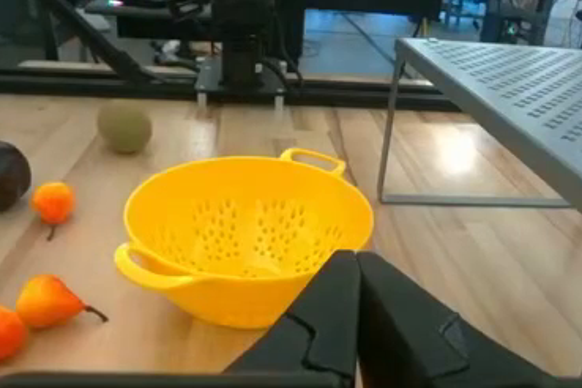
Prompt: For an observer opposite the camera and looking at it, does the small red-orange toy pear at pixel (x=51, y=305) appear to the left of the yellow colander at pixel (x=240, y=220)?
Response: No.

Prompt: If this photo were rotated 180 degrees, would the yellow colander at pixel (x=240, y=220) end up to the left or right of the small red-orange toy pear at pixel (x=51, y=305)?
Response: Left.

